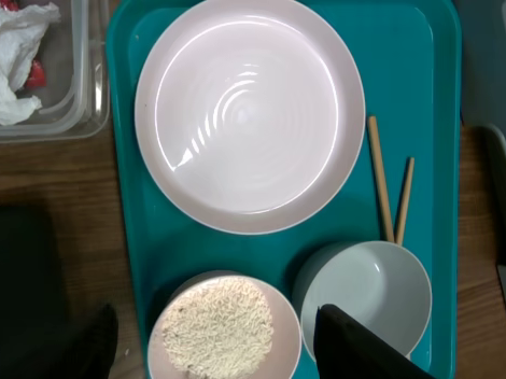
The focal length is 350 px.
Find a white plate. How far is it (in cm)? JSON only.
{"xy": [251, 98], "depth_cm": 28.6}
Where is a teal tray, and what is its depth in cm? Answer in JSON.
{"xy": [399, 33], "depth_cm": 31.1}
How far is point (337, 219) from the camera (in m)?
0.32
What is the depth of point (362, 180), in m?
0.32
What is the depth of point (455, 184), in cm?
32.8
